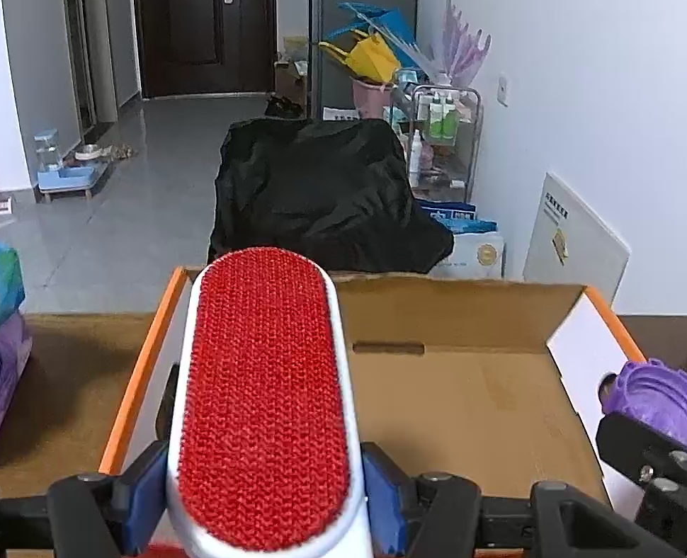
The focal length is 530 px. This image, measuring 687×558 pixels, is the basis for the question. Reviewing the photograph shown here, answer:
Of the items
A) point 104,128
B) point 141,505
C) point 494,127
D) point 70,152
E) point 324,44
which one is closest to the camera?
point 141,505

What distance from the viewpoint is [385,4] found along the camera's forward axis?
250.1 centimetres

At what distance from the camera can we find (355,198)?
4.531 feet

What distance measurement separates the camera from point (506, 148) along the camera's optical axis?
1615 mm

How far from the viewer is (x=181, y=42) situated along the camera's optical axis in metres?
3.962

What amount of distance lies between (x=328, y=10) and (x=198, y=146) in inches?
45.52

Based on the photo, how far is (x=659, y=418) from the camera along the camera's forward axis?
180 mm

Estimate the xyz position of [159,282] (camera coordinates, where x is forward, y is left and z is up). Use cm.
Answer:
(180.2, 64.8, -0.6)

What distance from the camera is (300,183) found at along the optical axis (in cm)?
136.6

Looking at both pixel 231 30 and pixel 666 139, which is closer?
pixel 666 139

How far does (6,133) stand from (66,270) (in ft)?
3.069

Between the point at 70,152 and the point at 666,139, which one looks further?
the point at 70,152

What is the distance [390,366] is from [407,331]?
3.1cm

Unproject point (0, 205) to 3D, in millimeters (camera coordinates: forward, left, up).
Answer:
(2218, 1677, 401)

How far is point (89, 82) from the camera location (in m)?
3.117

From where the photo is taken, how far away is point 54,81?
2.503 metres

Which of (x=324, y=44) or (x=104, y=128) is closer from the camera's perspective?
(x=324, y=44)

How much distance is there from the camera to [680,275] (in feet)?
2.698

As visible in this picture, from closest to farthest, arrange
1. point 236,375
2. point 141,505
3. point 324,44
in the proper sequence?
point 141,505 → point 236,375 → point 324,44

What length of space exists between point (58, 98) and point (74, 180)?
2.199 ft

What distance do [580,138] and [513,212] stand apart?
1.409ft

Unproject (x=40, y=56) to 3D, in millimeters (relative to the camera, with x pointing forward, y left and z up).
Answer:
(2282, 1536, 1220)

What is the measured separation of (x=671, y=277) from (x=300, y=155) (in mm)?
933
